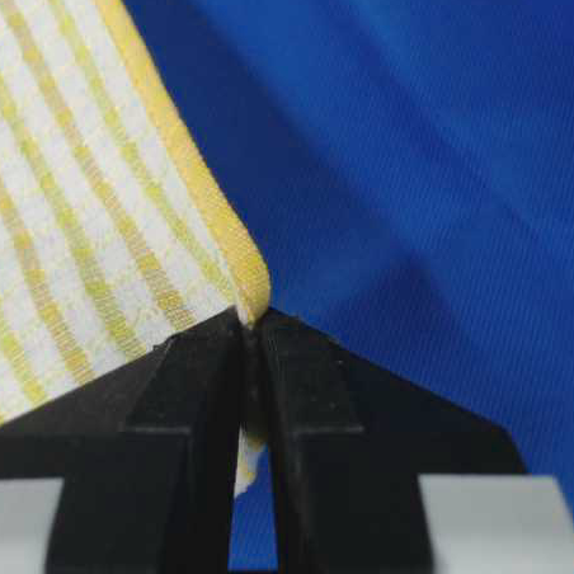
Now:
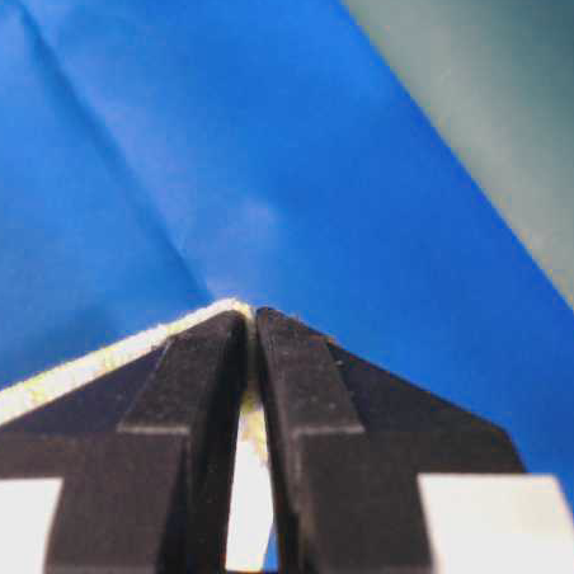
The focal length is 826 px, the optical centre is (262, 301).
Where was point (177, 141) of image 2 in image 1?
out of view
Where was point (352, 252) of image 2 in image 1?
out of view
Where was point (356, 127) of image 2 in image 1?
out of view
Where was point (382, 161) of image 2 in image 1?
out of view
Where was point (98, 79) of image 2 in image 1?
out of view
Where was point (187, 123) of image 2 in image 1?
out of view
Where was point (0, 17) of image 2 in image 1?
out of view
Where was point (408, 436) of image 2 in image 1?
on the gripper
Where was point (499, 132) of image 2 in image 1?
out of view
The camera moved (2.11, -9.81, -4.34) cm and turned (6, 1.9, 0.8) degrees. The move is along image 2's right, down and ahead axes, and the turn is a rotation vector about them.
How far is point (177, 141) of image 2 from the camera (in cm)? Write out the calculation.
Match in image 1: out of view, so can't triangulate
Depth ≈ 35.4 cm
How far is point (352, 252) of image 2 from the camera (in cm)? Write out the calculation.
Match in image 1: out of view, so can't triangulate
Depth ≈ 33.3 cm
